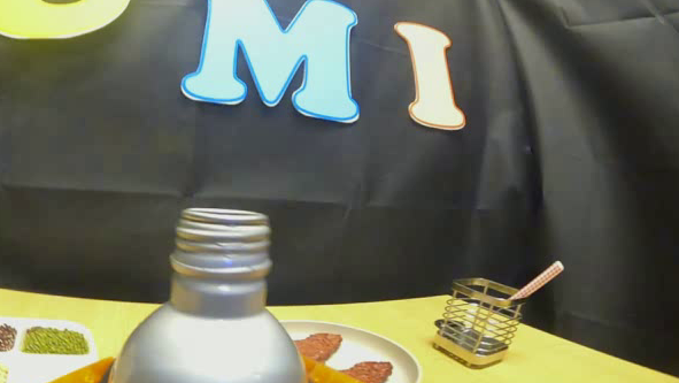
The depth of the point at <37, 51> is 383 mm.
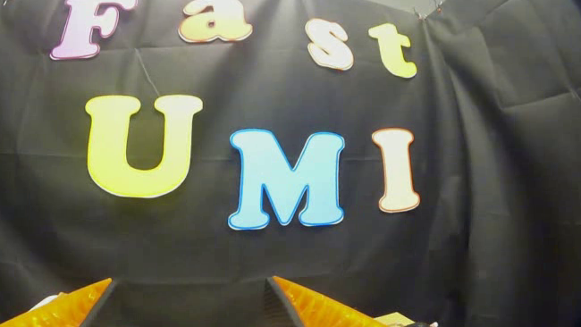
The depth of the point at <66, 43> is 640 mm.
